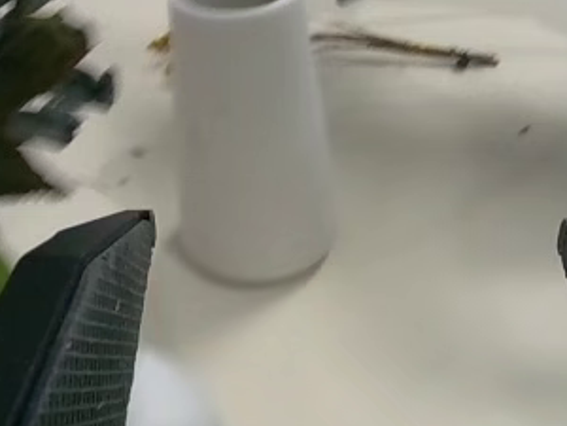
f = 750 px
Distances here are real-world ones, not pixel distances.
Work out how far the spot at x=450, y=91 is from the spot at x=252, y=17. Around 26.0 centimetres.
ok so the spot at x=450, y=91 and the spot at x=125, y=241, which one is further away from the camera in this shot The farther one is the spot at x=450, y=91.
Tell me how far into the scene the spot at x=288, y=224 sits, measured from the camera. I'd say 36.3 centimetres.
Can you measure the spot at x=182, y=247 to the spot at x=125, y=241? It comes to 32.6 centimetres.
How far off is the spot at x=182, y=247 from whoever took this picture? Approximately 41.6 centimetres.
Estimate the camera's range to the spot at x=85, y=245. Its depth is about 8.2 centimetres.
